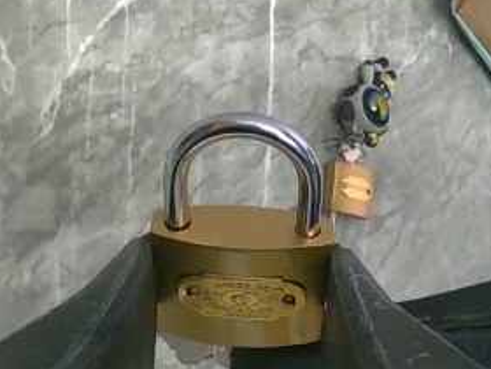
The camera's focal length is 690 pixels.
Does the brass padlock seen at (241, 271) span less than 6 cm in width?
Yes.
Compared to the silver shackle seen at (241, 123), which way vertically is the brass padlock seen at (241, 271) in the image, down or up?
Down.
